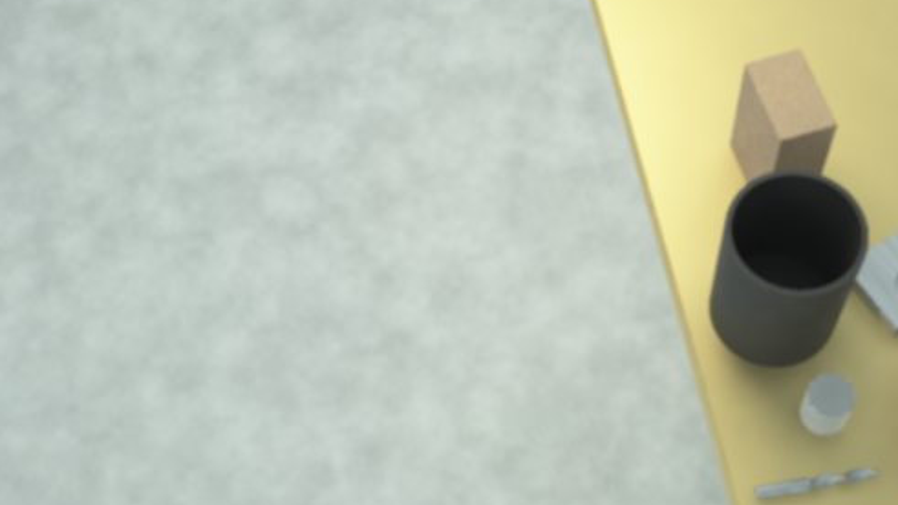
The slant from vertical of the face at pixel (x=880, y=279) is 90°.
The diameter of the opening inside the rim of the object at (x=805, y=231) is 9.6 cm.
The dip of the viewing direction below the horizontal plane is 62°.
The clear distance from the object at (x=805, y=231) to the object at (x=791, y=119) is 3.3 cm.
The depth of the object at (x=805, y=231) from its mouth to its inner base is 12.8 cm.
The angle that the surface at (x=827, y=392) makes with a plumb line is 90°.
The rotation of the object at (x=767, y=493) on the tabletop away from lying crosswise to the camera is 8°.
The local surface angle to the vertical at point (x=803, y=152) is 0°.
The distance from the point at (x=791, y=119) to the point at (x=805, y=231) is 9.3 cm.
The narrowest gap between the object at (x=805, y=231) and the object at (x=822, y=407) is 2.7 cm.
